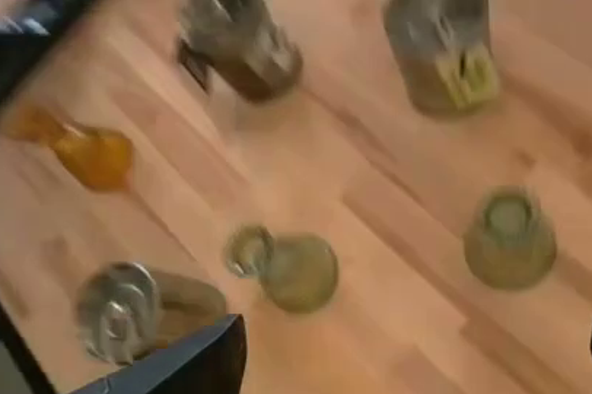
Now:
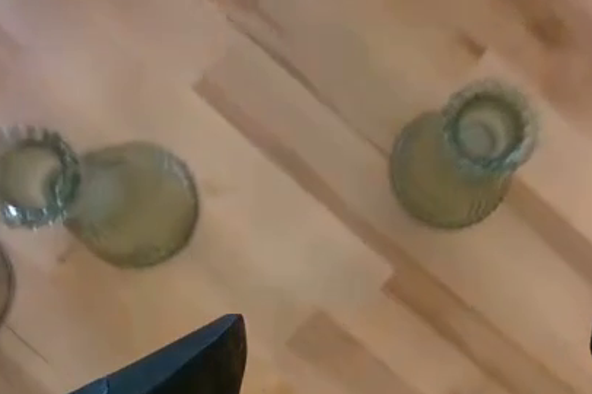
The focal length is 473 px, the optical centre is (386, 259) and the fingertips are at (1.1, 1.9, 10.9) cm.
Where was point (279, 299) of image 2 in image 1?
[386, 337]
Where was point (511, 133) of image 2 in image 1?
[526, 217]
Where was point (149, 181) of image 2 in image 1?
[309, 257]
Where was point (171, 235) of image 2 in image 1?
[318, 291]
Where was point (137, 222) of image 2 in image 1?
[299, 282]
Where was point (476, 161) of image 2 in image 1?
[508, 238]
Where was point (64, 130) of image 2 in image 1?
[267, 225]
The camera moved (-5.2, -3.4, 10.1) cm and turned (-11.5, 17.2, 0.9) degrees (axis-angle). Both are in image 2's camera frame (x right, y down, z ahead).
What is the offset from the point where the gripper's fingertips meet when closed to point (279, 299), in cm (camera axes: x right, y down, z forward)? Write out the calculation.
Same point in image 1: (386, 337)
Lens distortion: small
Corrected for the turn = (386, 337) rotated by (11.5, -17.2, -0.9) degrees = (241, 243)
Disparity in y = 243 - 299 = -56 px
Pixels from centre = 243 - 259 = -16 px
Depth = (focal length * move down - pixels from centre * move ahead) / disparity = (473 * (-3.4) - (-16) * 10.1) / (-56) = (-1608.2 - (-161.6)) / (-56) = -1446.6 / (-56) = 25.8 cm
Right of the camera = (x - centre x) * depth / focal length = (279 - 386) * 25.8 / 473 = -5.8 cm
Down from the camera = (y - centre y) * depth / focal length = (299 - 259) * 25.8 / 473 = 2.2 cm
From the fingertips = (right, down, depth) - fingertips = (-5.8, 2.2, 25.8) - (1.1, 1.9, 10.9) = (-6.9, 0.3, 14.9) cm
Between the fingers? no
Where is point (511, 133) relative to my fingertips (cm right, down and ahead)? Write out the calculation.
Same point in image 1: (526, 217)
Lens distortion: small
Corrected for the turn = (526, 217) rotated by (11.5, -17.2, -0.9) degrees = (381, 120)
Disparity in x = 381 - 511 = -130 px
Pixels from centre = 381 - 386 = -5 px
Depth = (focal length * move right - pixels from centre * move ahead) / disparity = (473 * (-5.2) - (-5) * 10.1) / (-130) = (-2459.6 - (-50.5)) / (-130) = -2409.1 / (-130) = 18.5 cm
Right of the camera = (x - centre x) * depth / focal length = (511 - 386) * 18.5 / 473 = 4.9 cm
Down from the camera = (y - centre y) * depth / focal length = (133 - 259) * 18.5 / 473 = -4.9 cm
From the fingertips = (right, down, depth) - fingertips = (4.9, -4.9, 18.5) - (1.1, 1.9, 10.9) = (3.8, -6.8, 7.6) cm
Between the fingers? no
